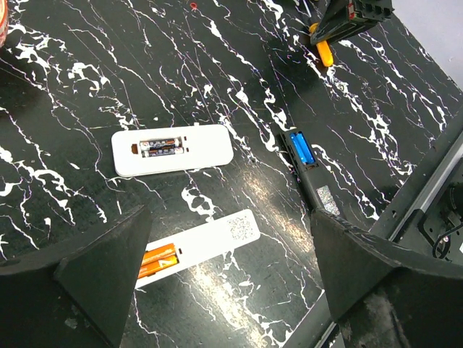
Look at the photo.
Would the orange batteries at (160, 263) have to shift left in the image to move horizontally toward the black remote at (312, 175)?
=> no
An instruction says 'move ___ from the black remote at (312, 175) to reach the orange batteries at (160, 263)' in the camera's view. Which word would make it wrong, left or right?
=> right
